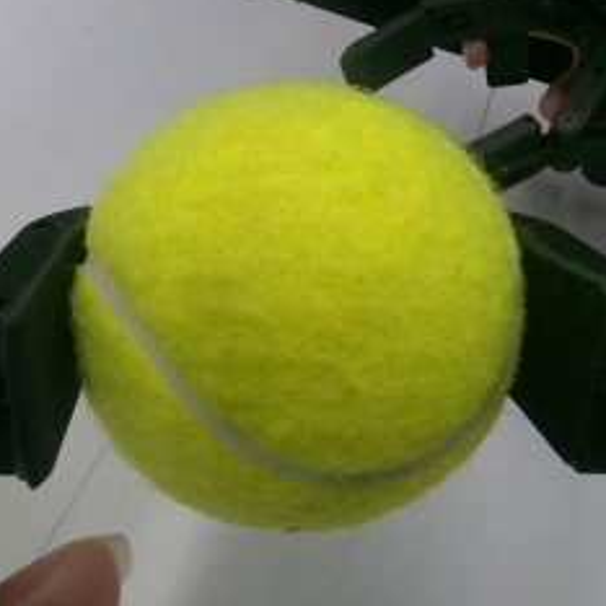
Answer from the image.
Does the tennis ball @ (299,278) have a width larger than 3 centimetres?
Yes
